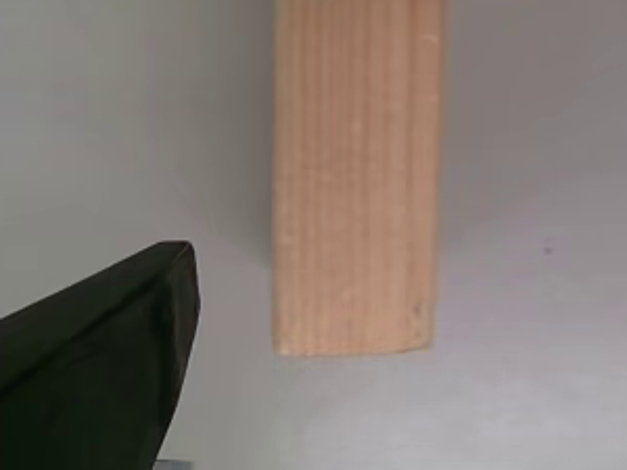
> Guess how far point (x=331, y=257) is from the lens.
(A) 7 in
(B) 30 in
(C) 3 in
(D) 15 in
A
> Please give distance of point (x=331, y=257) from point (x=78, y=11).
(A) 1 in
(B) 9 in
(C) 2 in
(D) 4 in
D
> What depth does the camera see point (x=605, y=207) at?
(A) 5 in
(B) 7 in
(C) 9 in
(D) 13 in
C
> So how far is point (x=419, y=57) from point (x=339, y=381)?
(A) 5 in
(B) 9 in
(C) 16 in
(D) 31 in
A
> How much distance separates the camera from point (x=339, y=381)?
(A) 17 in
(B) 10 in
B
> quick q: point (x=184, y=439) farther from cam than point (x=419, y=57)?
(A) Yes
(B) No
A
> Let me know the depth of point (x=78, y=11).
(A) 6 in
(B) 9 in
B
